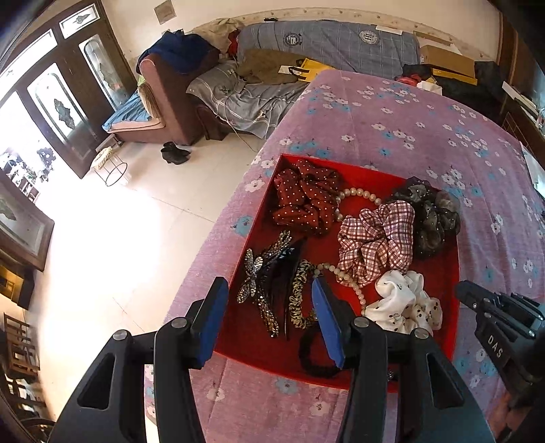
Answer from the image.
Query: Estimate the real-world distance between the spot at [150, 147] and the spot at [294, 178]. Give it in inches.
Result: 88.2 inches.
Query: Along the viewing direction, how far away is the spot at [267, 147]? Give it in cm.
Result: 32.3 centimetres.
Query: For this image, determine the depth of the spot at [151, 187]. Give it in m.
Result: 1.513 metres.
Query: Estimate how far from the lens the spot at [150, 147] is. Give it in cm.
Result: 185.4 centimetres.
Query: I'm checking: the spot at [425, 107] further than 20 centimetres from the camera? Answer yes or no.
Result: Yes.
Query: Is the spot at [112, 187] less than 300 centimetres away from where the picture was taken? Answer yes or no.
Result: Yes.
